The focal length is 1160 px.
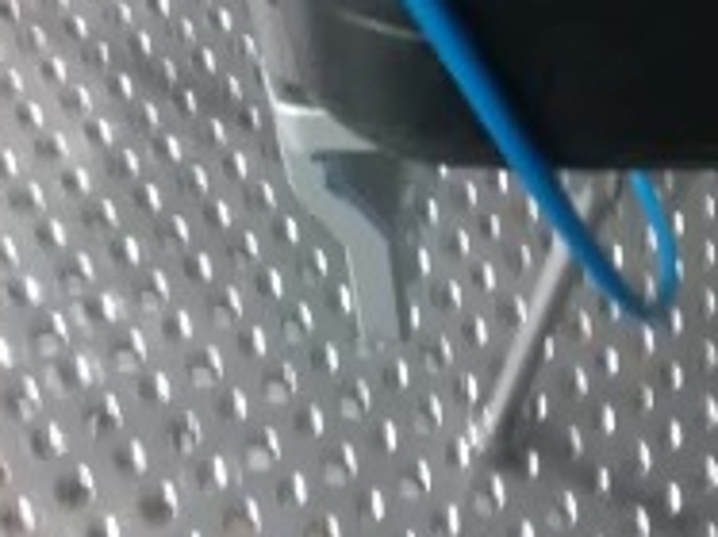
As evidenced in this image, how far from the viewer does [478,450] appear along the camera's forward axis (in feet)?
1.03

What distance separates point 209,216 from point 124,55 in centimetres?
6.8

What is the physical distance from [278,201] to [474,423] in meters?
0.09

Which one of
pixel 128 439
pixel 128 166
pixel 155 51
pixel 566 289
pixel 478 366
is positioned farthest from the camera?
pixel 155 51

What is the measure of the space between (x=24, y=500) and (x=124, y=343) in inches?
1.90

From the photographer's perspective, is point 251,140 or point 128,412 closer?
point 128,412

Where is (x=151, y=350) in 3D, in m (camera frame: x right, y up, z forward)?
(-0.054, -0.022, 0.320)

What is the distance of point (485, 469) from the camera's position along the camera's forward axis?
31.0 cm

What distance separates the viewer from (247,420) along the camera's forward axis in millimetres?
311

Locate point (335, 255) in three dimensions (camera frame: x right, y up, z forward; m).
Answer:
(-0.007, 0.004, 0.346)

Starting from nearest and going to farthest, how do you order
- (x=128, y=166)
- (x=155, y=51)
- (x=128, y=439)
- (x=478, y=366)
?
(x=128, y=439)
(x=478, y=366)
(x=128, y=166)
(x=155, y=51)

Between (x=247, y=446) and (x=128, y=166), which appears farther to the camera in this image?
(x=128, y=166)

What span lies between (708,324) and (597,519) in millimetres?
79

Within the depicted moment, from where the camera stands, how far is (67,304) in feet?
1.07

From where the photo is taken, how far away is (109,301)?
12.92 inches

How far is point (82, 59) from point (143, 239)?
7.3cm

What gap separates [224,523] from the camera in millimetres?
295

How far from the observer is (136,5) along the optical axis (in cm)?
39.6

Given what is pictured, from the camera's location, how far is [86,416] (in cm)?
30.7

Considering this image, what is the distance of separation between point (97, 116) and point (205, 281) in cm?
6.8

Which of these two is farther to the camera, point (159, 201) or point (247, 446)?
point (159, 201)

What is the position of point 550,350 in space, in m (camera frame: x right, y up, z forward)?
(0.056, -0.024, 0.338)

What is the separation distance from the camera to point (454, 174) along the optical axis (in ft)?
1.22
